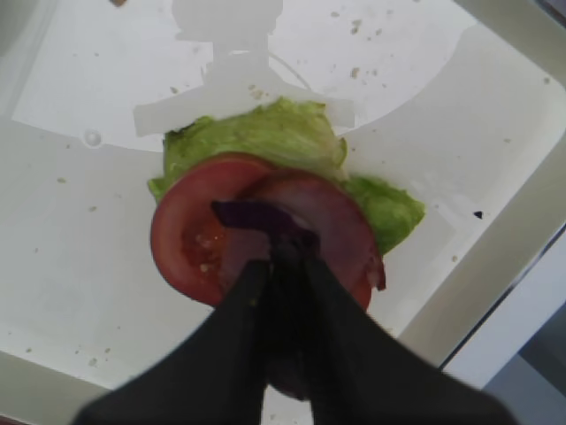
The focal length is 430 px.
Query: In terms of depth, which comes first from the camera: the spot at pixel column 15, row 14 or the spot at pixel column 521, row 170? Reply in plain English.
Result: The spot at pixel column 15, row 14 and the spot at pixel column 521, row 170 differ in depth, and the closer of them is the spot at pixel column 15, row 14.
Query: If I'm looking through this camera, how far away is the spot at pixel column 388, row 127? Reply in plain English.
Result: The estimated depth of the spot at pixel column 388, row 127 from the camera is 180 millimeters.
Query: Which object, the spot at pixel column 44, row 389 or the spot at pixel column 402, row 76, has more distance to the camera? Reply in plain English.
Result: Out of the spot at pixel column 44, row 389 and the spot at pixel column 402, row 76, the one further from the camera is the spot at pixel column 44, row 389.
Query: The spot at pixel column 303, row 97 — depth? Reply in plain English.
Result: The scene depth at the spot at pixel column 303, row 97 is 172 millimeters.
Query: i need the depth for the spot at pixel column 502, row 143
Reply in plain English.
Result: Looking through the camera, the spot at pixel column 502, row 143 is about 188 millimeters away.
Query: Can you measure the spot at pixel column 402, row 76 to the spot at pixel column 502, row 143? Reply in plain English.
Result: The segment joining the spot at pixel column 402, row 76 and the spot at pixel column 502, row 143 has a length of 56 millimeters.
